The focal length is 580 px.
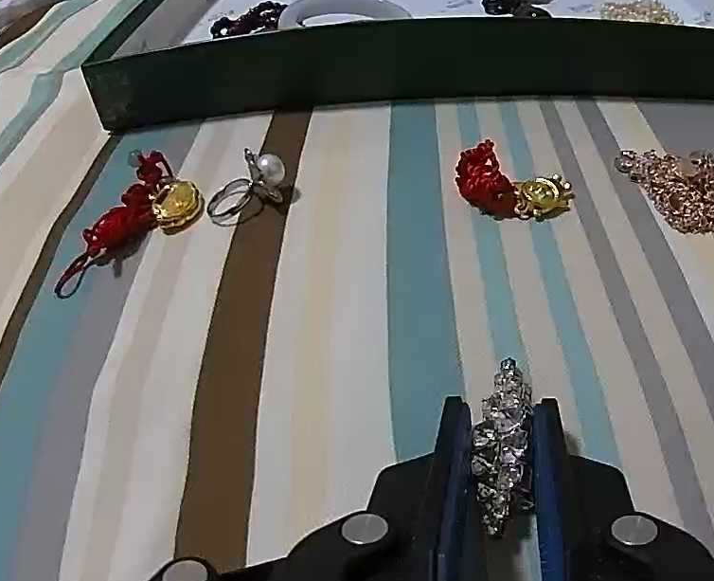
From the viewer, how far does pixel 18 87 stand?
31.3cm

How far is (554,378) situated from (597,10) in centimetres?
25.5

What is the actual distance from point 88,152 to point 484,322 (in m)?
0.20

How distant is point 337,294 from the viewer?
0.536 ft

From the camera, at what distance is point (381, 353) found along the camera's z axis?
0.484 ft

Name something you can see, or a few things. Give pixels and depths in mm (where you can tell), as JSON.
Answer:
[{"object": "rose-gold chain", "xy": [681, 190]}, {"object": "silver crystal brooch", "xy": [502, 454], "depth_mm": 117}, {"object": "pearl ring", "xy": [245, 192]}, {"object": "green tray", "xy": [445, 74], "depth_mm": 223}]

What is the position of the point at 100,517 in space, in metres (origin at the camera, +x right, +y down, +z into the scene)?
(-0.065, 0.053, 0.125)

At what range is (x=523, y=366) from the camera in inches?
5.44

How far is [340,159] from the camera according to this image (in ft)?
0.68

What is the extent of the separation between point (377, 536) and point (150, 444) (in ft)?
0.27

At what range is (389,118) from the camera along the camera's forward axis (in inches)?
8.83

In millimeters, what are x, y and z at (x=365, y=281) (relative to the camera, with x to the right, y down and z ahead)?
(3, -2, 165)

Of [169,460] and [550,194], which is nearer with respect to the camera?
[169,460]

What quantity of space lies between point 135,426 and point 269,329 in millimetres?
45

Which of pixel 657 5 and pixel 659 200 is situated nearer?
pixel 659 200

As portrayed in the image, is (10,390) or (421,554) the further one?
(10,390)

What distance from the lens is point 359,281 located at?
16.6 centimetres

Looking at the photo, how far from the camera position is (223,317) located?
163mm
